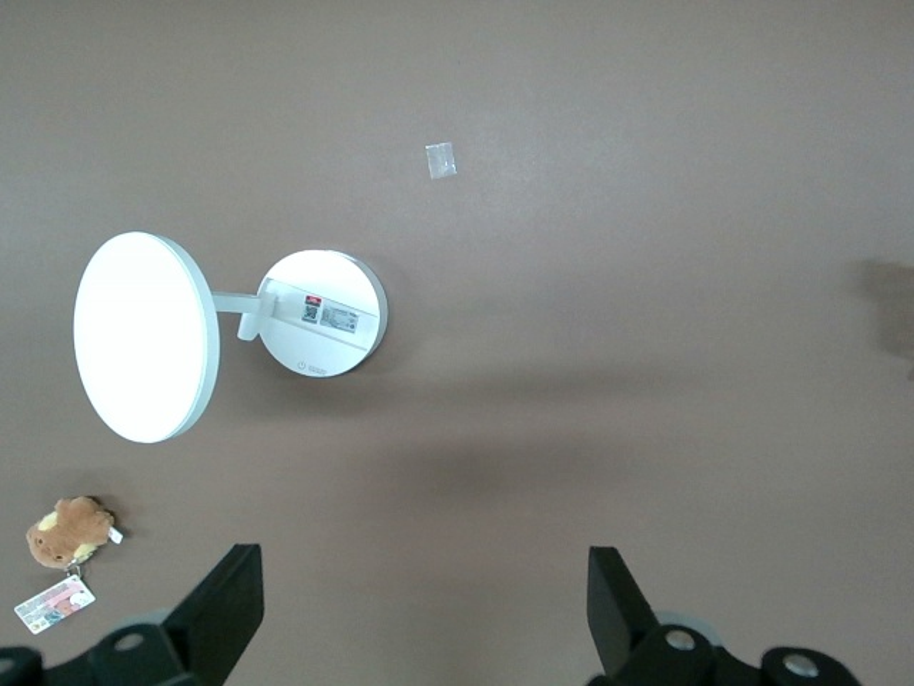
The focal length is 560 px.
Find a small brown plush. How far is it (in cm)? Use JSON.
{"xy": [67, 530], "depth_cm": 56.0}
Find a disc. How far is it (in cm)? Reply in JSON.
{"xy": [146, 337], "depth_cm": 30.1}
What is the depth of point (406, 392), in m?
0.545
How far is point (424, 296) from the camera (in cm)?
52.9
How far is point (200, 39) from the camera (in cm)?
50.4
